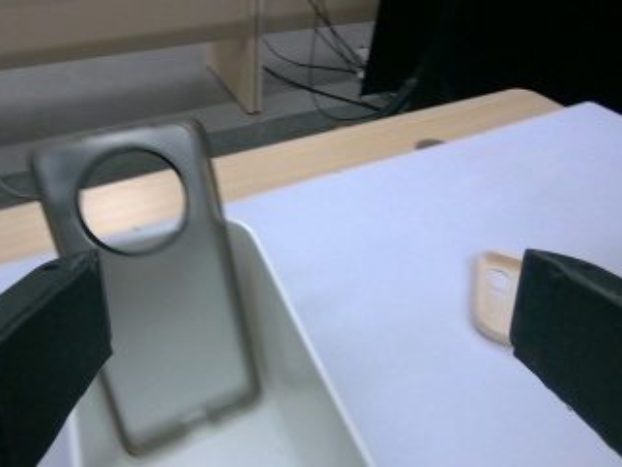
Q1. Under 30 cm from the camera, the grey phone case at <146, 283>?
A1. yes

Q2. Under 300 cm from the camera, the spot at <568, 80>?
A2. yes

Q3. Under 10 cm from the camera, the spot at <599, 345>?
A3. yes

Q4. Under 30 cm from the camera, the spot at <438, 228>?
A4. no

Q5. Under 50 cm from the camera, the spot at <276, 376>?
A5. yes

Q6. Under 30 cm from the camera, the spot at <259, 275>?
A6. yes

